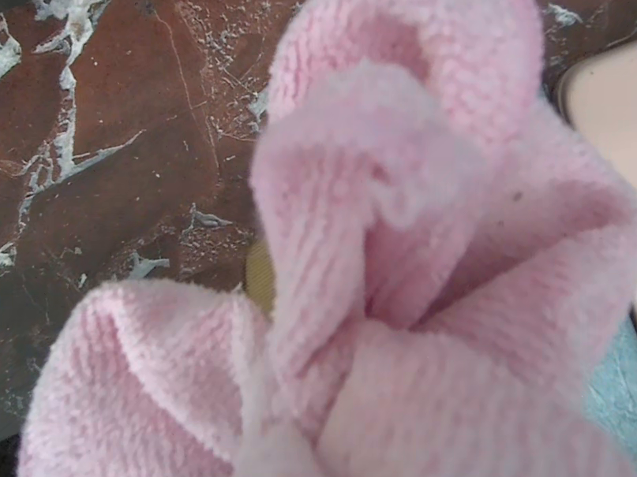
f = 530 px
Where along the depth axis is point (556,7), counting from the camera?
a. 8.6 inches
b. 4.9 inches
a. 8.6 inches
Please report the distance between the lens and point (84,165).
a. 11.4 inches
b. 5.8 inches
a. 11.4 inches
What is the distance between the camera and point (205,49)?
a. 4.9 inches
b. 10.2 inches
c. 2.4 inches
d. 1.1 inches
b. 10.2 inches
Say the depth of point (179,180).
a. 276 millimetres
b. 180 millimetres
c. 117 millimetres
a. 276 millimetres
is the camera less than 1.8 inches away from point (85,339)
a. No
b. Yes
a. No
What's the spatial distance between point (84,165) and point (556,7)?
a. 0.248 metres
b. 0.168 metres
a. 0.248 metres
